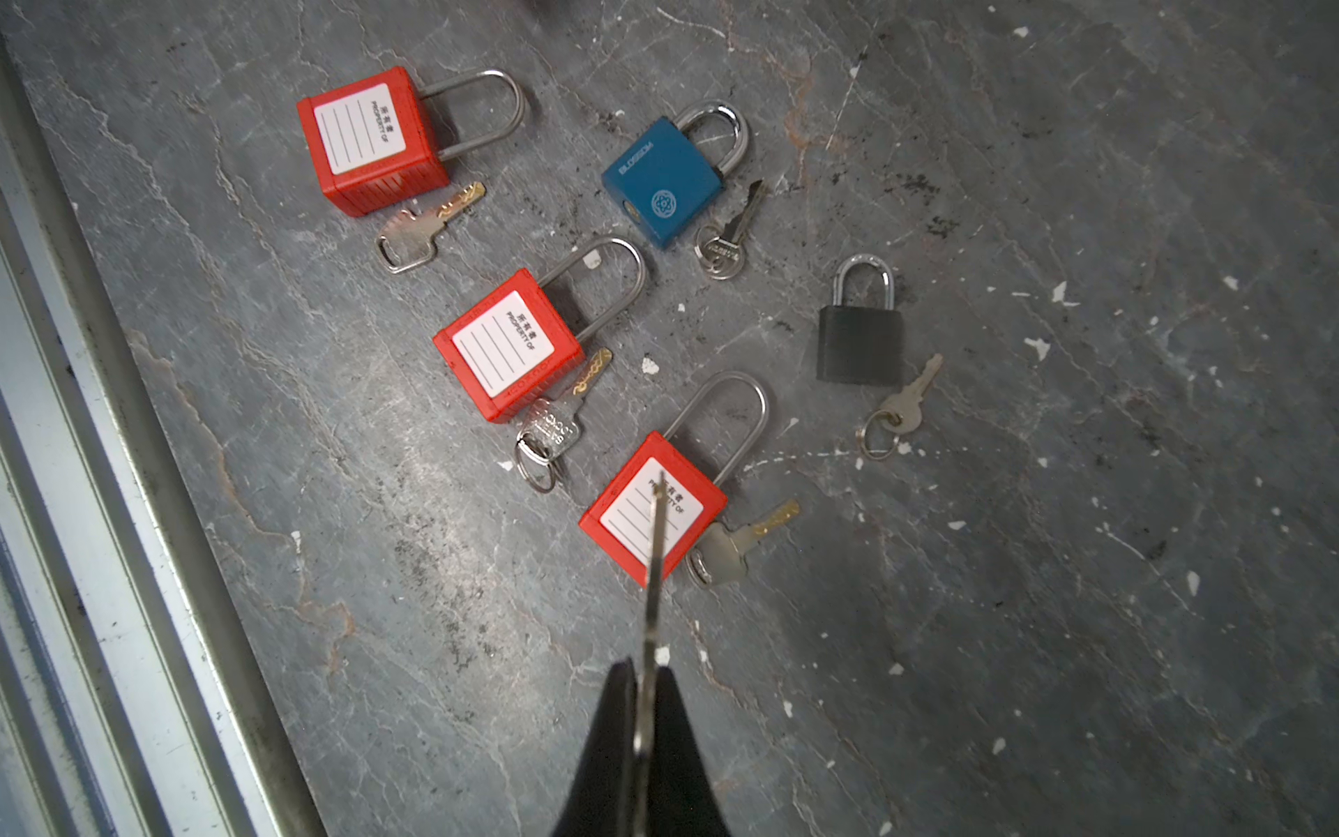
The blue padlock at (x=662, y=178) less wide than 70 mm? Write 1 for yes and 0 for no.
1
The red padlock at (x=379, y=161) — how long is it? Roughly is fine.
88 mm
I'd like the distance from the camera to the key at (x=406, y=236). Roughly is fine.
201 mm
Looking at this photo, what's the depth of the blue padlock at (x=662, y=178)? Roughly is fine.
191 mm
